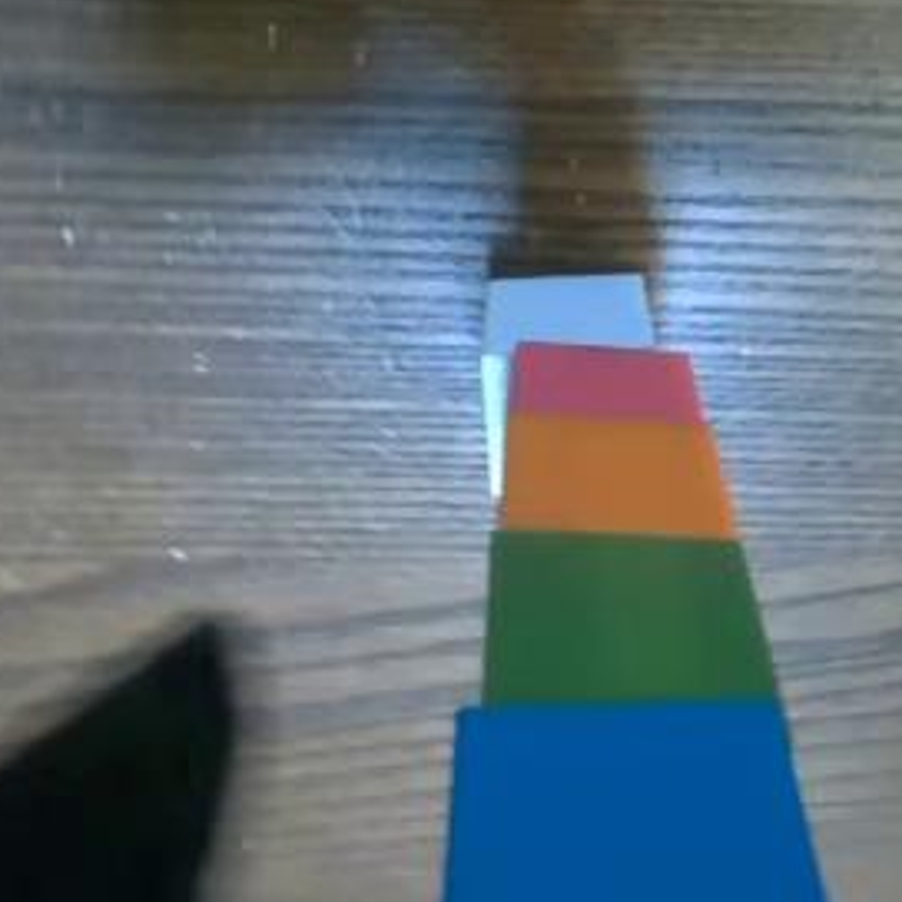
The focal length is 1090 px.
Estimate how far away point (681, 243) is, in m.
0.180
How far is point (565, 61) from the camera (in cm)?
16.5
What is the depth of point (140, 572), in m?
0.204
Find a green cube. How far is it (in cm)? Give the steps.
Pixel: (625, 615)
Endpoints: (489, 618), (761, 618)
Size in pixels = 761 − 489 = 272 px
Physical size ≈ 2.3 cm
Depth = focal length × physical size ÷ size in pixels = 1090 × 2.3 ÷ 272 = 9.2 cm
